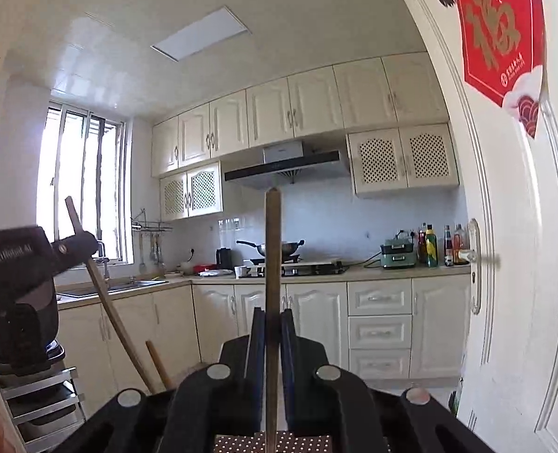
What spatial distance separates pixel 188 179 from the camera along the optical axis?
2571 mm

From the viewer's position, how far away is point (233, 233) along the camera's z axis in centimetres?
265.5

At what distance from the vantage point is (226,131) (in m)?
2.302

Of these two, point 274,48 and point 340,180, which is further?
point 340,180

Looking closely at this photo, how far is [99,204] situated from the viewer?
2.149 metres

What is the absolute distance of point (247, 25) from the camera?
4.865ft

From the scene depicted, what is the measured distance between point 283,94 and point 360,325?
1761 millimetres

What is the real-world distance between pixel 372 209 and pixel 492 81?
5.947 ft

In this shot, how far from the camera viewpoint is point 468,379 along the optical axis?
24.41 inches

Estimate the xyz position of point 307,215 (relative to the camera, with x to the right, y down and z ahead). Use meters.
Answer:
(0.238, -0.089, 2.384)

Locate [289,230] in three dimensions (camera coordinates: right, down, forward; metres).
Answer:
(0.090, 0.035, 2.439)

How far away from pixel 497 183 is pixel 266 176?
180.3cm

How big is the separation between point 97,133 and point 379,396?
9.208ft

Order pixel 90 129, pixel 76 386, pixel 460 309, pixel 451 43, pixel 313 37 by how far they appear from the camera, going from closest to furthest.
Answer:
pixel 451 43
pixel 76 386
pixel 460 309
pixel 313 37
pixel 90 129

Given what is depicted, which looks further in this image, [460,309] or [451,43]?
[460,309]

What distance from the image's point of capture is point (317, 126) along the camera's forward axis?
6.583 ft

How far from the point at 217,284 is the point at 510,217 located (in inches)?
77.14

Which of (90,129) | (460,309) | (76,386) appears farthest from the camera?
(90,129)

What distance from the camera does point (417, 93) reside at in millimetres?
1725

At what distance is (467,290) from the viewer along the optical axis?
1.432 metres

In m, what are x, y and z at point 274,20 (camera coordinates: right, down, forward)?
(-0.017, -1.275, 1.459)

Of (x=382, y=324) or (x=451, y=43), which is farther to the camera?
(x=382, y=324)

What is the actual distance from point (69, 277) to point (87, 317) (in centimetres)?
69.3
